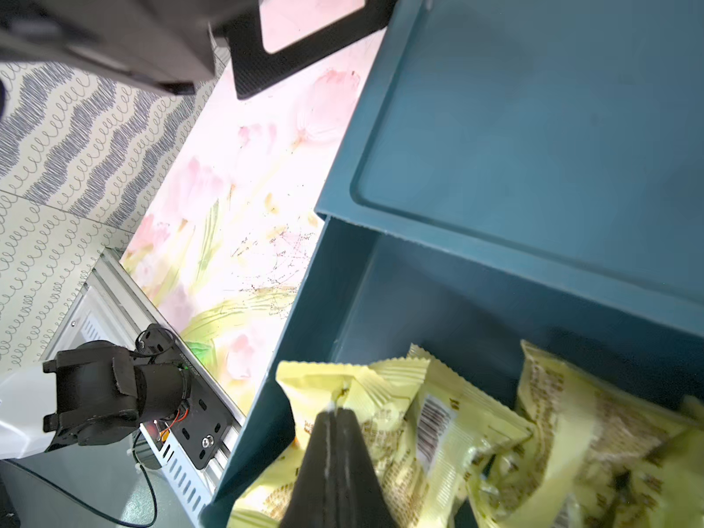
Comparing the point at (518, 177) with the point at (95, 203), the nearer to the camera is the point at (518, 177).
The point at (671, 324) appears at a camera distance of 7.1 cm.
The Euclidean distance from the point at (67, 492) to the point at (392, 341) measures 57.1 cm.
